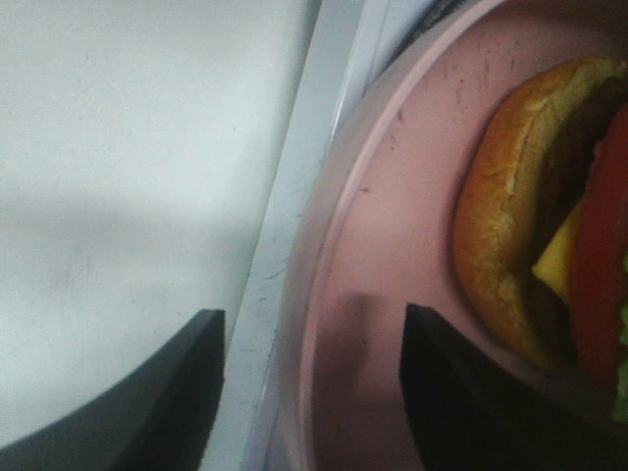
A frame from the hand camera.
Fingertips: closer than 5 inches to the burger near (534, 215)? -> Yes
